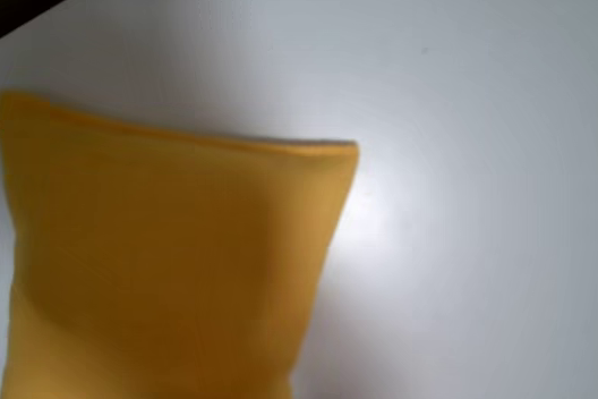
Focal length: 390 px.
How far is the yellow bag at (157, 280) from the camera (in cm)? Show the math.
True size ≈ 11.9 cm
Edges: (13, 258), (312, 305)
Apparent size = sqrt((312 - 13)^2 + (305 - 258)^2) = 303 px
Depth = focal length * true size / apparent size = 390 * 11.9 / 303 = 15.3 cm
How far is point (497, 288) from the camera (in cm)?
16.2
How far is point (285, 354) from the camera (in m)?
0.166
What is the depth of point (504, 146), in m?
0.140
